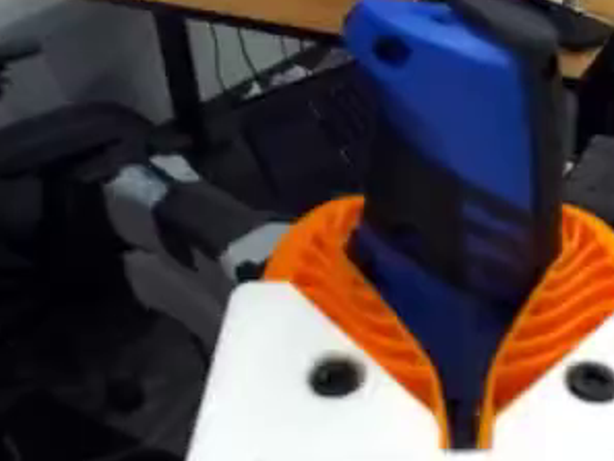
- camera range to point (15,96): 8.8 feet
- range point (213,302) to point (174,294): 0.2 feet
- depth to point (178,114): 10.0 feet
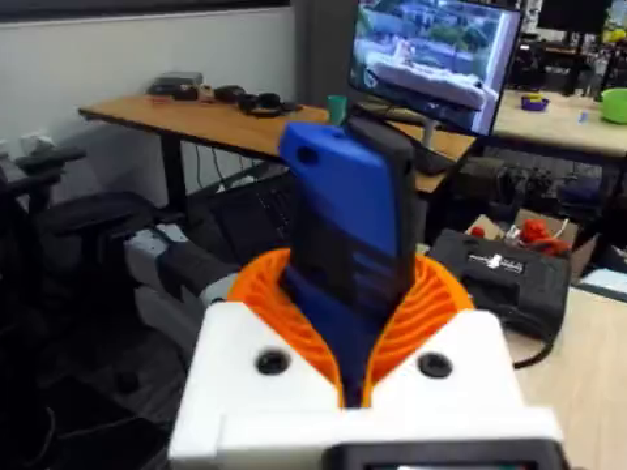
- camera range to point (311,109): 7.6 feet
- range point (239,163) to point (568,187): 7.5 feet
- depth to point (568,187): 9.2 feet
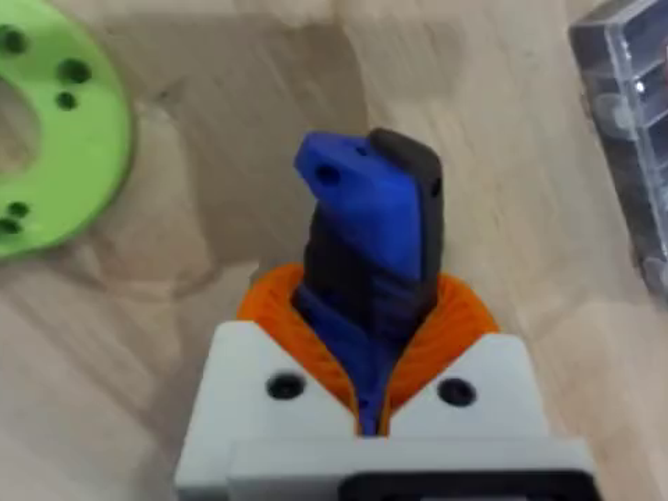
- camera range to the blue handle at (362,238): 0.5 feet
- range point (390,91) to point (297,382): 0.4 feet
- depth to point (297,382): 0.4 feet
